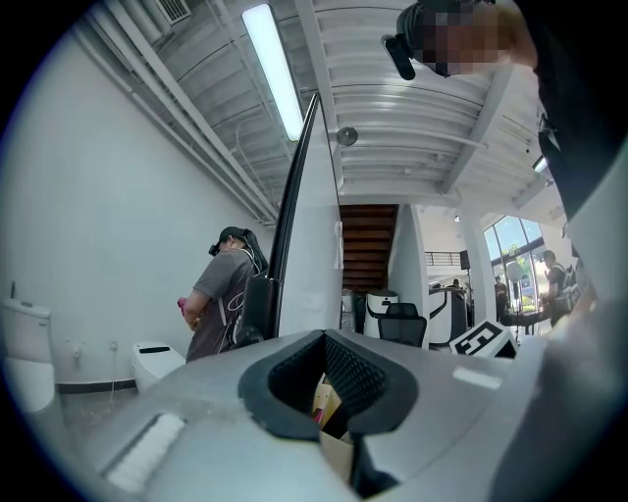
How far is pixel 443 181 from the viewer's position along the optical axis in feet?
5.59

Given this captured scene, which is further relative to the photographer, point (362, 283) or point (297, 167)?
point (362, 283)

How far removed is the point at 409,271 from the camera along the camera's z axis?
80.88 inches

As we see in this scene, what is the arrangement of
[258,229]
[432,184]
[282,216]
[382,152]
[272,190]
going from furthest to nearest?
[258,229], [272,190], [432,184], [382,152], [282,216]

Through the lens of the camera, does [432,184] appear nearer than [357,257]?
Yes

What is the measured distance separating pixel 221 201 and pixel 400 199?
2.62m

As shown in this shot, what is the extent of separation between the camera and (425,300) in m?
1.57

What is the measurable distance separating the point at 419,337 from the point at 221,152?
2873 millimetres

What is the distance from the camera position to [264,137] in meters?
1.48

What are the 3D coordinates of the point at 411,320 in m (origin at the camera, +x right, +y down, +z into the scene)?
(0.982, 0.694, 1.302)

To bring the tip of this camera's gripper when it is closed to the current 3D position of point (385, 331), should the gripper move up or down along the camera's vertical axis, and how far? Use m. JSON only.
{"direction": "down", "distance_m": 0.811}

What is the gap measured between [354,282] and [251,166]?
120.84 inches

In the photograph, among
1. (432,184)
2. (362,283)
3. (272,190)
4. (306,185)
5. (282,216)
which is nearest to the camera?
(282,216)

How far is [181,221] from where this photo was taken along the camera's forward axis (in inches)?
51.52

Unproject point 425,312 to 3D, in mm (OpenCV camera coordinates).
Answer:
(1344, 733, 1520)

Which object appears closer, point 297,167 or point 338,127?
point 297,167

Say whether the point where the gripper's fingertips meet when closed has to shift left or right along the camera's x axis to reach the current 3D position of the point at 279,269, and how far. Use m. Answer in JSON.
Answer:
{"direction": "left", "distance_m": 0.049}

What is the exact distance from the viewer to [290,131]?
3.692 feet

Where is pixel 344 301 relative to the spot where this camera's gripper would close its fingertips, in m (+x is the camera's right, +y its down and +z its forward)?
(0.484, 0.785, 2.356)

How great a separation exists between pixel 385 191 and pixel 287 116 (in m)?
1.54

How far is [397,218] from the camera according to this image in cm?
236.2

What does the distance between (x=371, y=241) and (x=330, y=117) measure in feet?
7.39

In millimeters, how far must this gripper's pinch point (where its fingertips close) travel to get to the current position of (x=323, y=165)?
429

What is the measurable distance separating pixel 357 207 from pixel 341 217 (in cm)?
34.3

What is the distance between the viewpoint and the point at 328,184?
0.51 metres

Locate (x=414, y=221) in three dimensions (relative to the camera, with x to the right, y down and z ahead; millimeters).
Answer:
(1452, -475, 1939)

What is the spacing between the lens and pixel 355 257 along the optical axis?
117.76 inches
